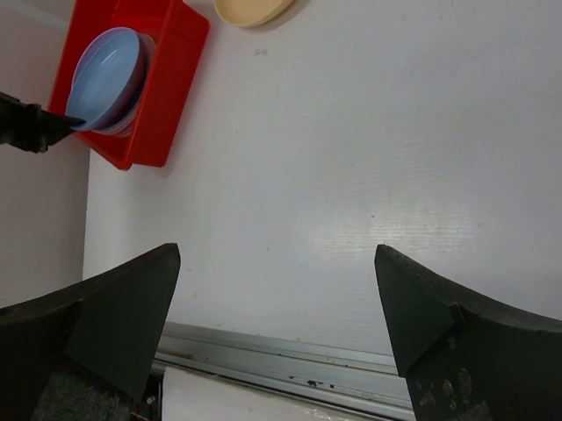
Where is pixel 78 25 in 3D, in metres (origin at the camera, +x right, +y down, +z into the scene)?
(-0.472, -0.409, 0.764)

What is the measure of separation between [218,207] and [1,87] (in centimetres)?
63.5

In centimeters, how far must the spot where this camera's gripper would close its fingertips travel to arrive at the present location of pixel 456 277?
21.7

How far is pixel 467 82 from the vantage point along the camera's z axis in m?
0.307

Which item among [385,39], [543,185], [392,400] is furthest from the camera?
[385,39]

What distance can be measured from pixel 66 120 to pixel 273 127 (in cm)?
37.2

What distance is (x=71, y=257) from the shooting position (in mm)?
798

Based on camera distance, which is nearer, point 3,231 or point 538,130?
point 538,130

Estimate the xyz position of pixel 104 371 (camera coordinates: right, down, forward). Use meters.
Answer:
(-0.049, 0.043, 0.090)

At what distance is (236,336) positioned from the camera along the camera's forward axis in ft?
1.506

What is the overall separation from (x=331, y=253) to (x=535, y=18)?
276mm

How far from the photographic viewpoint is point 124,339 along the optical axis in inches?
3.96

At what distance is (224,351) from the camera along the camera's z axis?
0.477m

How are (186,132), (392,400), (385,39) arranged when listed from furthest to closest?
(186,132) → (385,39) → (392,400)

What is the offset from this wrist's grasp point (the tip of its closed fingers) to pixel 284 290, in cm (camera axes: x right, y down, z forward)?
(0.1, 8.0, 26.3)

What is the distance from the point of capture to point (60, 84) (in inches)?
30.77

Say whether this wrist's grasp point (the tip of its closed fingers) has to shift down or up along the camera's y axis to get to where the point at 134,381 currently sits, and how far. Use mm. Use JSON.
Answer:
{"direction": "down", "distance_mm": 36}

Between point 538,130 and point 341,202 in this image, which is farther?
point 341,202

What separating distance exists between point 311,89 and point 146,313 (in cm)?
35.8

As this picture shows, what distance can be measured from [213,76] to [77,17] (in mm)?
469

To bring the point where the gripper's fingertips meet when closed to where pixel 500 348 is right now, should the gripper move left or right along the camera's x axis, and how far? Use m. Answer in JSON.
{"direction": "right", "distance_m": 0.043}

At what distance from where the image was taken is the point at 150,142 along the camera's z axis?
21.80 inches

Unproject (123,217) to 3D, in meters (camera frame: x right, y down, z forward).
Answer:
(-0.324, 0.019, 0.671)

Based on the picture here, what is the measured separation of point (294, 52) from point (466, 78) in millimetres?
218

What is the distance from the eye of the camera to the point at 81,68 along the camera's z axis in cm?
65.0

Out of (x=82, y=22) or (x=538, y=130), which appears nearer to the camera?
(x=538, y=130)

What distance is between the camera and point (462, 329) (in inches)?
2.90
